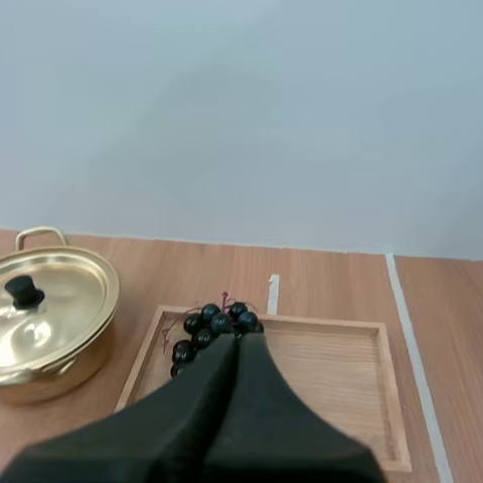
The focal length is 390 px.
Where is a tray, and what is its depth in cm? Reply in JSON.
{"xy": [333, 373], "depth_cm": 40.4}
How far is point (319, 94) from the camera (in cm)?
43.1
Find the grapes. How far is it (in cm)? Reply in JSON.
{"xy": [213, 322], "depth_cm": 37.6}
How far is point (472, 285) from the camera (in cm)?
53.0
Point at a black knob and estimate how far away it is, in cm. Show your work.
Pixel: (24, 290)
Opposite edges: (17, 276), (33, 308)
Apparent span = √((33 - 17)² + (308 - 276)²) = 36 px
Physical span ≈ 3.3 cm
Distance = focal length × physical span / apparent span = 390 × 3.3 / 36 = 35.8 cm
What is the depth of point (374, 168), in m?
0.488
